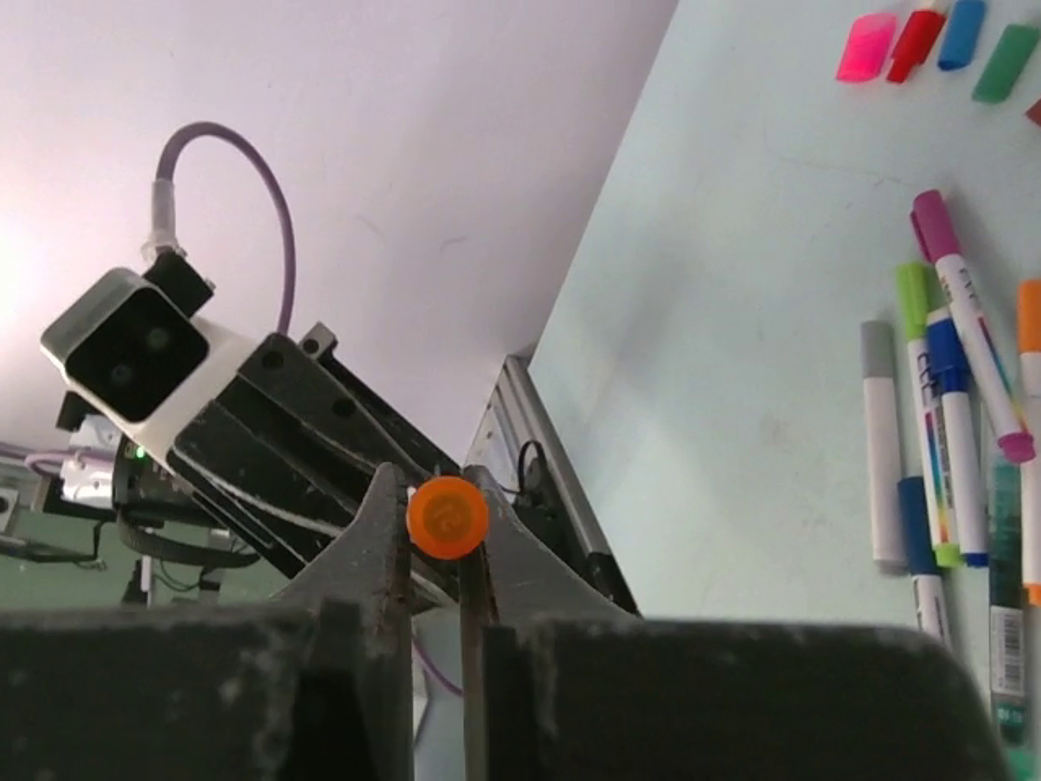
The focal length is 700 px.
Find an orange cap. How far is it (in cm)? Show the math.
Pixel: (449, 513)
Endpoints: (407, 518), (488, 518)
Apparent size = 488 - 407 = 81 px
True size: about 1.3 cm
Depth = focal length * true size / apparent size = 700 * 1.3 / 81 = 11.2 cm
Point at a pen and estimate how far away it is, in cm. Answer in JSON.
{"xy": [932, 226], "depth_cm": 31.4}
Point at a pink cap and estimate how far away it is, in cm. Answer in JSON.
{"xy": [861, 52], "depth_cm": 38.1}
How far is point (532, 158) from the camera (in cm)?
77.2
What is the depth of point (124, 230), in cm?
77.2
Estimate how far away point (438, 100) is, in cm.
73.3
